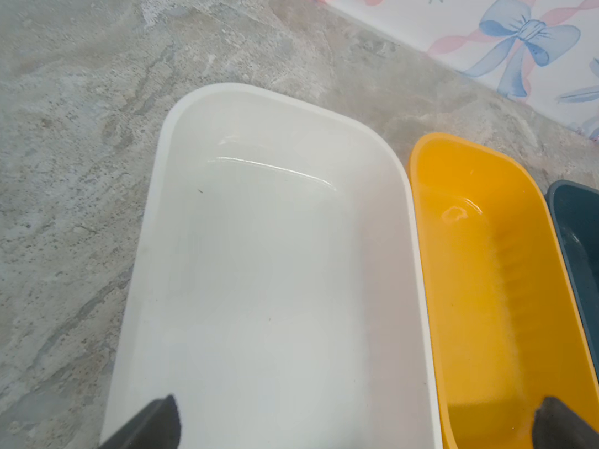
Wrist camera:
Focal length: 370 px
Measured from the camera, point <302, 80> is 0.345m away.
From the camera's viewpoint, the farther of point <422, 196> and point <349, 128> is point <422, 196>.
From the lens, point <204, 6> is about 0.331m away.
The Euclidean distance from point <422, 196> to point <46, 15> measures 0.318m.
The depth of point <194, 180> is 0.269m.
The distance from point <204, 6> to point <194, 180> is 0.162m.
